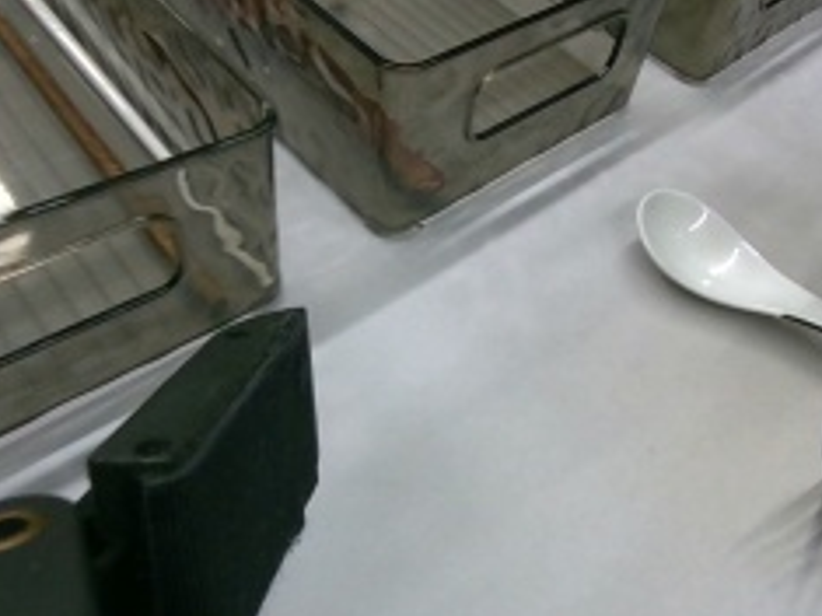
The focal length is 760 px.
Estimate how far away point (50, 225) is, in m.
0.17
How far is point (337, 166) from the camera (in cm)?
27.8
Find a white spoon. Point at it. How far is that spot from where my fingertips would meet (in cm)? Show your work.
Where the fingertips would meet: pixel (578, 352), depth: about 11.4 cm
White spoon: pixel (708, 257), depth: about 28.9 cm
Ahead = object depth - fingertip depth = 28.9 - 11.4 = 17.5 cm
Right of the fingertips: about 6.4 cm
Down from the fingertips: about -2.4 cm
Total distance = sqrt(ahead^2 + right^2 + down^2) = sqrt(17.5^2 + 6.4^2 + (-2.4)^2) = 18.8 cm
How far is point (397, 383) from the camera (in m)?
0.25
